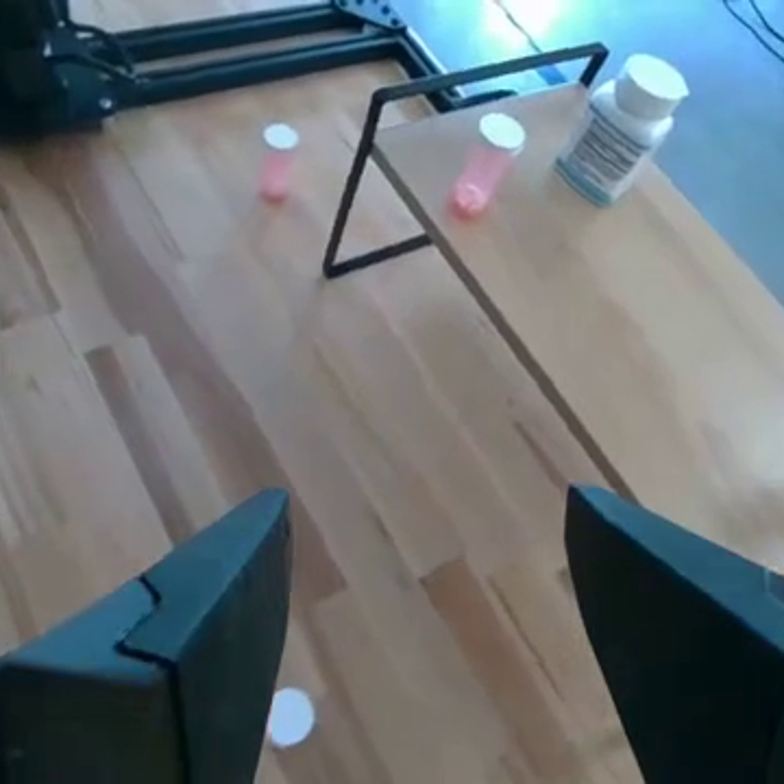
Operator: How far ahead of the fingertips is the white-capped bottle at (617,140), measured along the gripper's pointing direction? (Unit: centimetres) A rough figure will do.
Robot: Approx. 37 centimetres.
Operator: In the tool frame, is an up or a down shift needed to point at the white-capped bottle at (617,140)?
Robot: It's up.
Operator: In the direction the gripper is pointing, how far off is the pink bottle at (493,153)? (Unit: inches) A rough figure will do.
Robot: 14 inches.
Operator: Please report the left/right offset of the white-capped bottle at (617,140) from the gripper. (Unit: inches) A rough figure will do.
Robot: 5 inches right, approximately.
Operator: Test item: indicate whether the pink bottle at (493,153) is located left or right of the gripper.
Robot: Right, as far as I can tell.
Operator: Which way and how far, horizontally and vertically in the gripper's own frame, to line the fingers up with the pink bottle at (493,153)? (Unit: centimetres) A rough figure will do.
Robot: Shift 6 centimetres right and 4 centimetres up.
